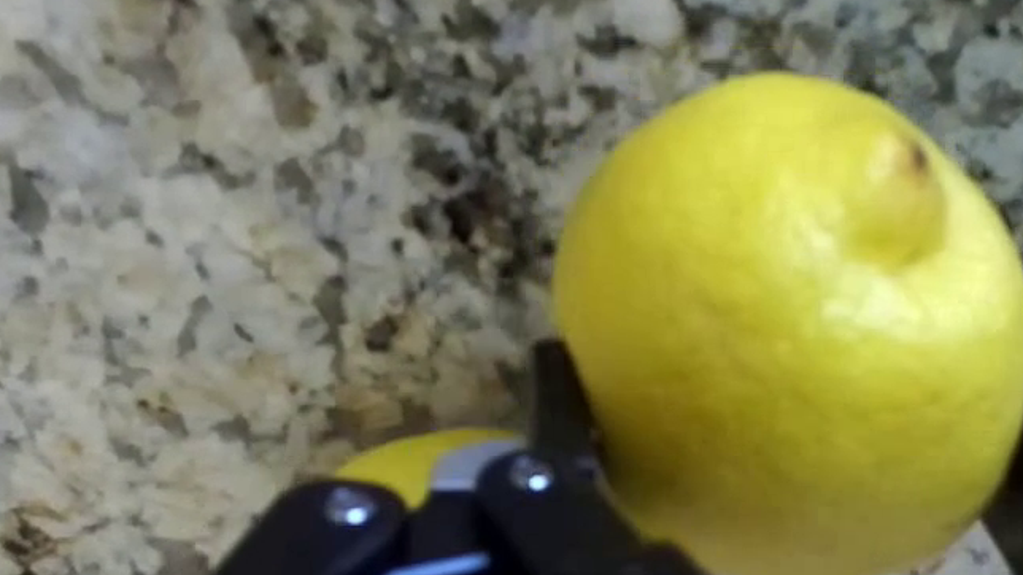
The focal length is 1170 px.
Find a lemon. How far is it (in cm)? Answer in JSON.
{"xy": [793, 310], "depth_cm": 12.7}
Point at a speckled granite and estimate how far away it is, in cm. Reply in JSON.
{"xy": [108, 64], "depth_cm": 18.0}
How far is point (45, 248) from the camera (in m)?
0.19
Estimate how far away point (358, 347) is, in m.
0.20
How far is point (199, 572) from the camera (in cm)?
22.5
